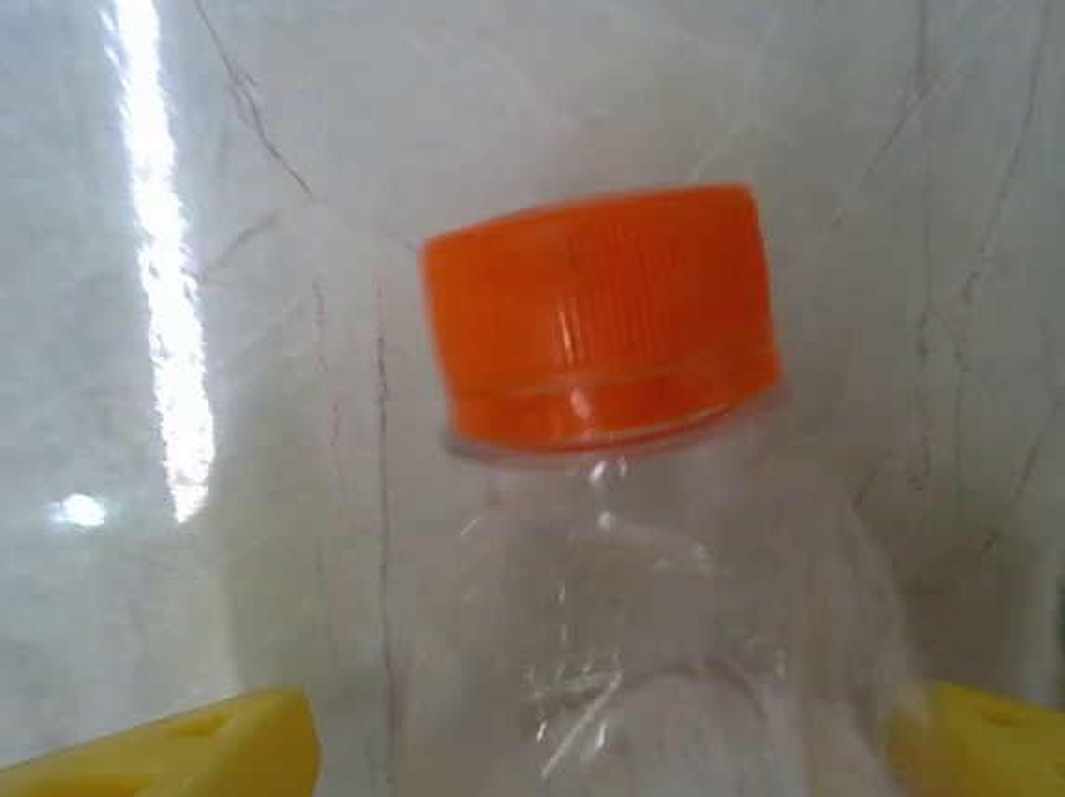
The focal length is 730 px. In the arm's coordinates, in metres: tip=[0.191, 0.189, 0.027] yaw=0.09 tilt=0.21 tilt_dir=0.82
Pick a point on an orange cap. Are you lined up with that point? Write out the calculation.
Orange cap: at (599, 318)
Spot straight below the gripper: (597, 723)
Gap right in the picture: about 0.000 m
Gap up in the picture: about 0.051 m
Picture right, in the arm's axes = (cos(yaw), sin(yaw)) = (cos(0.09), sin(0.09)) = (0.996, 0.090)
Picture up, in the arm's axes = (-sin(yaw), cos(yaw)) = (-0.090, 0.996)
Move = gap right * picture right + gap up * picture up = 0.000 * (0.996, 0.090) + 0.051 * (-0.090, 0.996) = (-0.005, 0.051) m
New position = tip + move = (0.191, 0.189) + (-0.005, 0.051) = (0.186, 0.240) m
Distance to move = sqrt((-0.005)^2 + 0.051^2) = 0.051 m
Lined up (within 0.02 m)? 0.051 >= 0.02, so no
